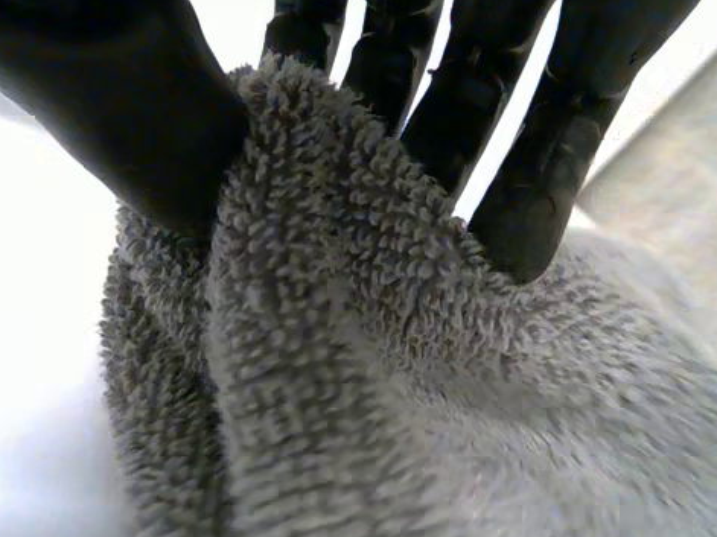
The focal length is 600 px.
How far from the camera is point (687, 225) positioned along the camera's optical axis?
2.343 feet

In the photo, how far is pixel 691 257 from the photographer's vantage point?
2.291ft

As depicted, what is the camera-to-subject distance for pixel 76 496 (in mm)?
236

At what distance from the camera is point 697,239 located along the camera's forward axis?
700 mm

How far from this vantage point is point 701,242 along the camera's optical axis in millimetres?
696

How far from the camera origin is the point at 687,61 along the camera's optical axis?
74.1 cm

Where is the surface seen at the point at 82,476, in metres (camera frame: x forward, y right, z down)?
(0.242, -0.116, 0.088)

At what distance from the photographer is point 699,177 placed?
721 mm

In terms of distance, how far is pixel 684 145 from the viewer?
748 millimetres

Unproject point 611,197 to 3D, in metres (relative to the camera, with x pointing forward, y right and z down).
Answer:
(0.802, 0.328, -0.093)

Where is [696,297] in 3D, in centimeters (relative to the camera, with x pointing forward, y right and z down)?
(68.1, 37.2, 3.2)

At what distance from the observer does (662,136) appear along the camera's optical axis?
773 millimetres
